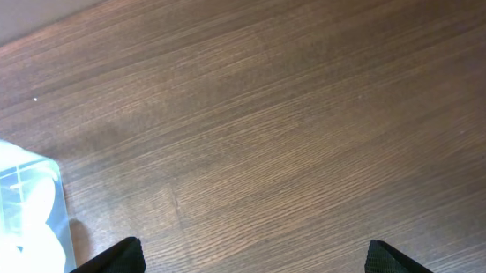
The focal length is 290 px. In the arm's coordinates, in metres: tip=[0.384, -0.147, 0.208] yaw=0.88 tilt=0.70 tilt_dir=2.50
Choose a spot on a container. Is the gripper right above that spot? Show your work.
Container: at (24, 250)
Where the gripper would land: (264, 235)
Error right in the picture ≈ -0.261 m
Error up in the picture ≈ -0.019 m
Picture right, in the arm's axes = (cos(yaw), sin(yaw)) = (cos(0.88), sin(0.88)) = (0.637, 0.771)
Picture up, in the arm's axes = (-sin(yaw), cos(yaw)) = (-0.771, 0.637)
Move = error right × picture right + error up × picture up = -0.261 × (0.637, 0.771) + (-0.019) × (-0.771, 0.637) = (-0.152, -0.213) m
Target = tip + move = (0.384, -0.147) + (-0.152, -0.213) = (0.232, -0.360) m
Length of the move = √((-0.152)² + (-0.213)²) = 0.262 m
Lined up (within 0.02 m)? 0.262 ≥ 0.02, so no
